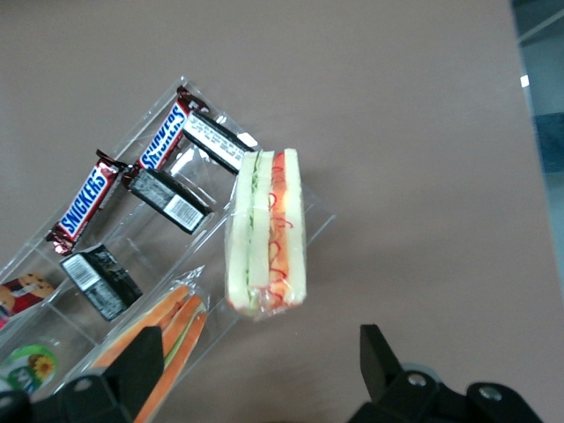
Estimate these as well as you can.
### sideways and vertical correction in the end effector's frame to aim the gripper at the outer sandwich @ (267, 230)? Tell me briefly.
Shift 4 mm left and 27 mm up.

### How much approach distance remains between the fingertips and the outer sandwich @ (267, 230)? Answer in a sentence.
The along-axis distance from the fingertips to the outer sandwich @ (267, 230) works out to 99 mm.

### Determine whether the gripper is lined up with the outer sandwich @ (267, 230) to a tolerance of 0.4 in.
no

